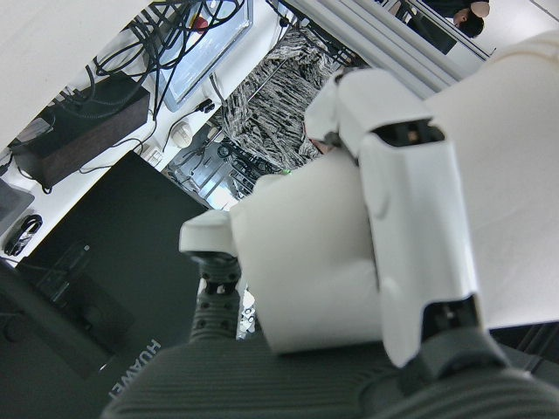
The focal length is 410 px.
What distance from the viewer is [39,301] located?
1.902ft

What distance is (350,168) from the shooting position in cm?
10.7

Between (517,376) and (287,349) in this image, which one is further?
(287,349)

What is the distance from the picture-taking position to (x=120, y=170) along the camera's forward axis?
72.2cm

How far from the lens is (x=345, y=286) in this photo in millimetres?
103

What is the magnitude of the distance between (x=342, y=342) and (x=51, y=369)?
685 millimetres

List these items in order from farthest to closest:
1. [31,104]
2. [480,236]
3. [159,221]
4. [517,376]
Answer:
[159,221] > [31,104] > [480,236] > [517,376]

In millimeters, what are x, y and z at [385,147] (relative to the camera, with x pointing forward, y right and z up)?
(79, 20, 13)

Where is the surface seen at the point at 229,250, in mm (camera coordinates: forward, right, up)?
(142, -18, -13)

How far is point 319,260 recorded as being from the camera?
4.04 inches

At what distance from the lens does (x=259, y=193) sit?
118 millimetres

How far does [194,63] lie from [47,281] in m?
0.52

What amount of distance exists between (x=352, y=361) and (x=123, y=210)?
2.180 feet

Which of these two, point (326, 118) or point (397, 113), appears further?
point (326, 118)

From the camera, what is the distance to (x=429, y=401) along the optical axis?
7.0 centimetres

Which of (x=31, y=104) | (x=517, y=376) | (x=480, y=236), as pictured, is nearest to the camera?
(x=517, y=376)

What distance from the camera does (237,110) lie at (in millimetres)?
1646

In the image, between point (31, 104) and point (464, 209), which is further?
point (31, 104)

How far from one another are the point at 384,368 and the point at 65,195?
34.86 inches

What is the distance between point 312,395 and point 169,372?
0.04 metres

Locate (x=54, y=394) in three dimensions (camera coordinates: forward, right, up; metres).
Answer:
(0.632, -0.354, -0.286)

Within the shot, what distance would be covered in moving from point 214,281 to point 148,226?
1.853 ft

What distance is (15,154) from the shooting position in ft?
2.02
